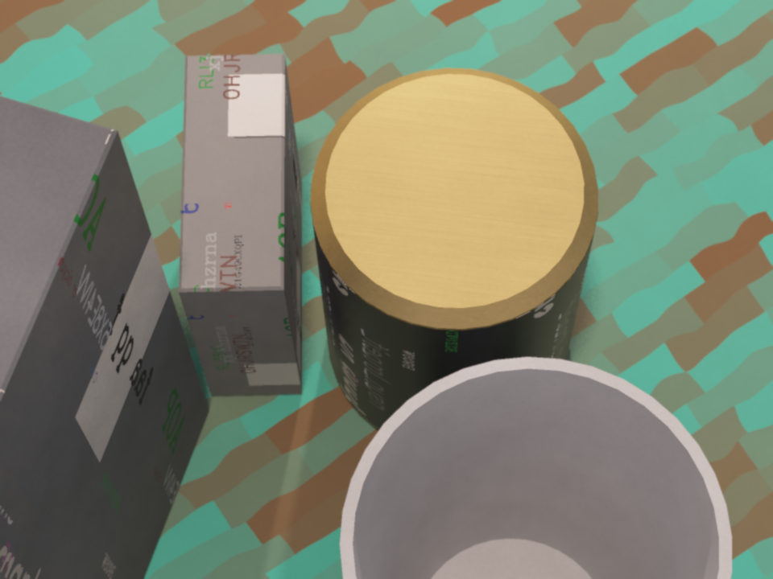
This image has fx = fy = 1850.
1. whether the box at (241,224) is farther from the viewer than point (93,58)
No
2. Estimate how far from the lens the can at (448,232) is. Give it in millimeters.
466 mm
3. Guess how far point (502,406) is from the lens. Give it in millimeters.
465 mm
